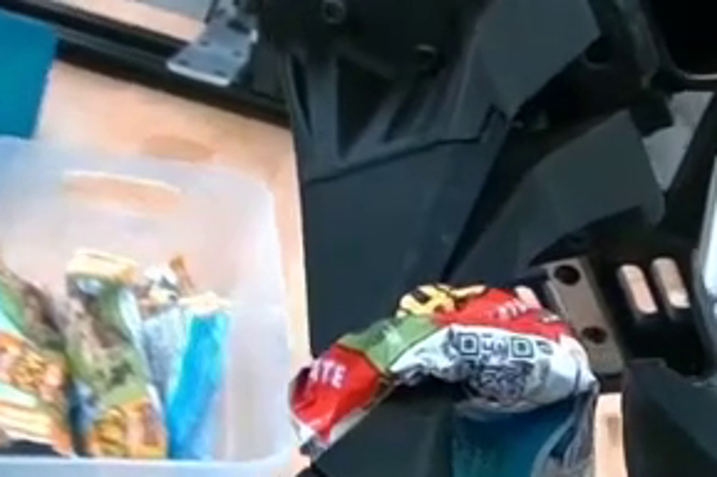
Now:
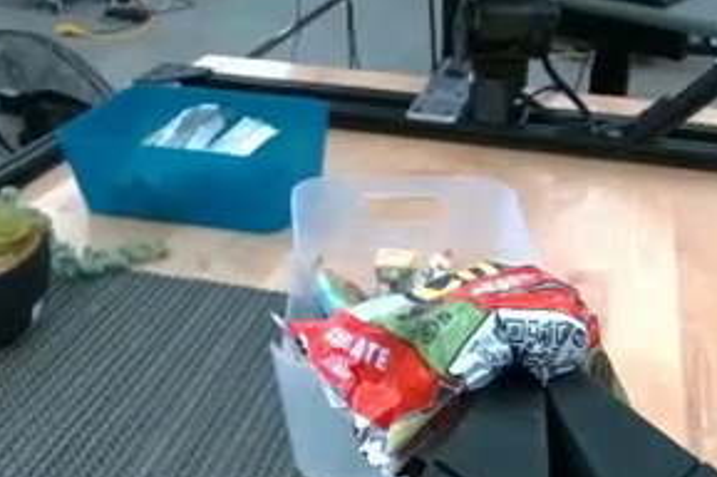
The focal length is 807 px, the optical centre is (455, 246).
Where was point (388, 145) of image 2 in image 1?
[137, 97]
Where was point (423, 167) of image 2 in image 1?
[176, 135]
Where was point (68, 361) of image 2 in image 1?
out of view
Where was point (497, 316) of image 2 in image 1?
moved
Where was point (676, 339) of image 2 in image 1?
hidden
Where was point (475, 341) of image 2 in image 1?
moved
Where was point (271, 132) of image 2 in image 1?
out of view
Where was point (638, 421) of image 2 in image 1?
on the gripper
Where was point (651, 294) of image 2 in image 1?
hidden
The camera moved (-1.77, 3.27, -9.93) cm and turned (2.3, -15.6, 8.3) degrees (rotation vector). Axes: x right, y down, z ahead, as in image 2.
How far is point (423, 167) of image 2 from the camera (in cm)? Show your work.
In image 1: (176, 135)
Lens distortion: small
Corrected for the turn = (176, 135) rotated by (-2.3, 15.6, -8.3) degrees = (396, 197)
Disparity in y = 197 − 167 = 30 px
Pixels from centre = 197 − 246 = -49 px
Depth = (focal length × move down − pixels from centre × move ahead) / disparity = (807 × 3.27 − (-49) × (-9.93)) / 30 = (2638.89 − 486.57) / 30 = 2152.32 / 30 = 71.7 cm
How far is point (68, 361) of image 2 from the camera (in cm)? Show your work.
In image 1: out of view, so can't triangulate
Estimated depth ≈ 47.3 cm
